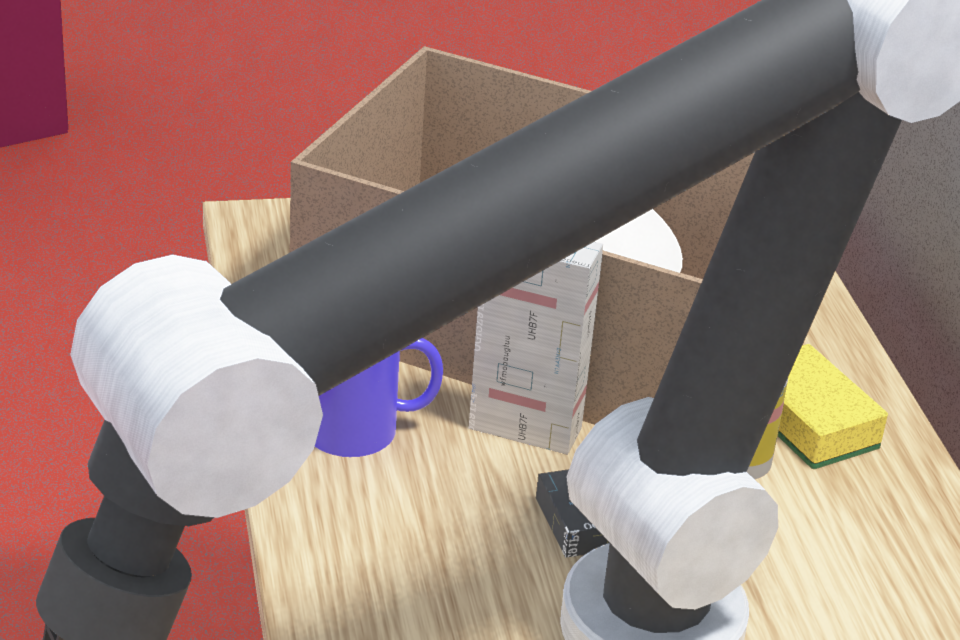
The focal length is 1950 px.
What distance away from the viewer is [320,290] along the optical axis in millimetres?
1096

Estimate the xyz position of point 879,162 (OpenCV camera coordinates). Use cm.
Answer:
(25.8, -10.2, 125.8)

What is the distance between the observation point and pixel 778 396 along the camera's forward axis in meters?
1.333

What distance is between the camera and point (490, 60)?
12.545ft

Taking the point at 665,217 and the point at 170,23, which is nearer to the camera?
the point at 665,217

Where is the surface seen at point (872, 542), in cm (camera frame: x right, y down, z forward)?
(31.5, 17.9, 156.5)

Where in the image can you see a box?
(537, 355)

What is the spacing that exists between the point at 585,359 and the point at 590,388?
0.055 m

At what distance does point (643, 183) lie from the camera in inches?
45.44

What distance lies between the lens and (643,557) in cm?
134.1

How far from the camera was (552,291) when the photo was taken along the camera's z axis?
1.550 metres

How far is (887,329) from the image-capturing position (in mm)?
1945

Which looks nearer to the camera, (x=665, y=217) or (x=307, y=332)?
(x=307, y=332)

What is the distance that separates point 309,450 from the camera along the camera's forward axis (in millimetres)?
1106

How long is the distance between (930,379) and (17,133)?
2.036 m

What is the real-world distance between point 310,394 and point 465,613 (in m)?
0.430

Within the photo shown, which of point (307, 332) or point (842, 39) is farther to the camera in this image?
point (842, 39)

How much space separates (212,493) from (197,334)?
0.299 feet
